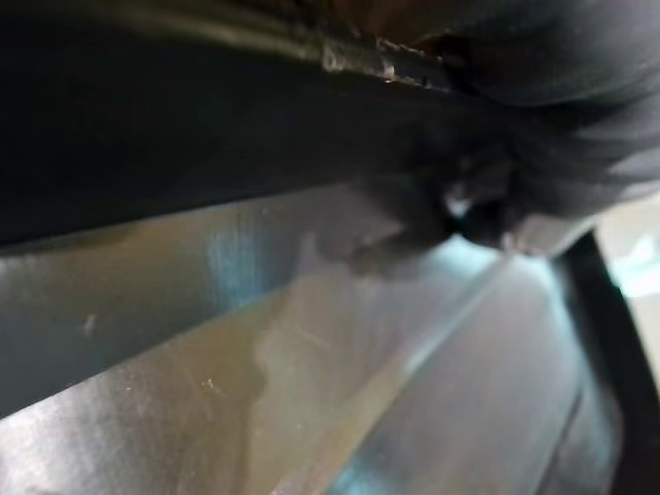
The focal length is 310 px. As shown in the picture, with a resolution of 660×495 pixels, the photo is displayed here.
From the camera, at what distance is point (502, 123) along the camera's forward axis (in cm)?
8.6

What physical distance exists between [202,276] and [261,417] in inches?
1.53

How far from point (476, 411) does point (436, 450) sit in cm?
2.7

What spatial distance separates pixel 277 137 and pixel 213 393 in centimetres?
6.0

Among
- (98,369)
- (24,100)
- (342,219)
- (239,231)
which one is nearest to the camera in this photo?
(24,100)

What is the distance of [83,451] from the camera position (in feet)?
0.197

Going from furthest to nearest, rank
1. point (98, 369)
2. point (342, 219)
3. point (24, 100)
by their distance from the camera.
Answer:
point (342, 219), point (98, 369), point (24, 100)

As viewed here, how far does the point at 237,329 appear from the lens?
3.18 inches

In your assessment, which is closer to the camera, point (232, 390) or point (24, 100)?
point (24, 100)

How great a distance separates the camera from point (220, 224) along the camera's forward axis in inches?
3.26

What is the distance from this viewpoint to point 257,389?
0.266 ft

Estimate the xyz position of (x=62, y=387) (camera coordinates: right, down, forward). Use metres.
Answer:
(-0.053, 0.025, 0.060)

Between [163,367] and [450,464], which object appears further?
[450,464]

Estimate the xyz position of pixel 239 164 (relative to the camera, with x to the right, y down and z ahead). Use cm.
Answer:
(-2.1, -2.0, 6.8)

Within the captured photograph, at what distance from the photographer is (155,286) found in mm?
73

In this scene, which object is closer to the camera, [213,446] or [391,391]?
[213,446]

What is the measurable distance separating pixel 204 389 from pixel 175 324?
0.66 inches

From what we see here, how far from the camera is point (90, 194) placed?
5.8cm

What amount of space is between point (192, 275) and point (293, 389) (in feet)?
0.134

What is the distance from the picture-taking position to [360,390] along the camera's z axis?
0.323 feet

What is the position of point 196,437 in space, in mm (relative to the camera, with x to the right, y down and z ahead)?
(-32, 41, 71)

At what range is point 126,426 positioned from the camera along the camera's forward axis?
64 millimetres

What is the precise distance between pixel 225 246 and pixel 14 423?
0.051 metres
